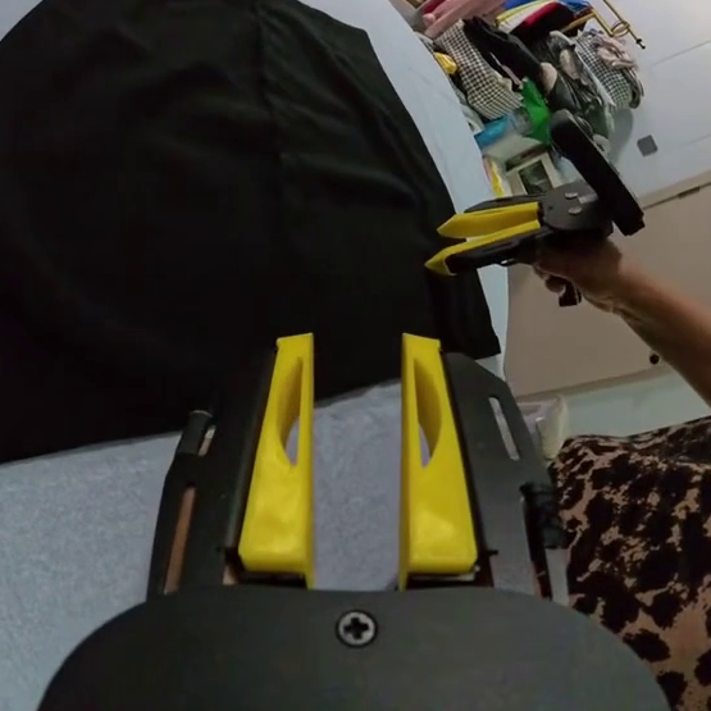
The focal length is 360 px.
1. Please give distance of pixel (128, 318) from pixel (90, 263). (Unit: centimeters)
That's roughly 4.3 centimeters.
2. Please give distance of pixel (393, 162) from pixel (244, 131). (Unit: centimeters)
That's roughly 21.5 centimeters.
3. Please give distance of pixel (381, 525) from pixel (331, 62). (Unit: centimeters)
That's roughly 54.7 centimeters.
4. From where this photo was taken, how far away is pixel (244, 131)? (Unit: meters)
That's 0.276 meters.
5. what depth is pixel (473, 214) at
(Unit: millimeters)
393 millimeters or so.
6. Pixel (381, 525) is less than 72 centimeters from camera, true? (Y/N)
Y
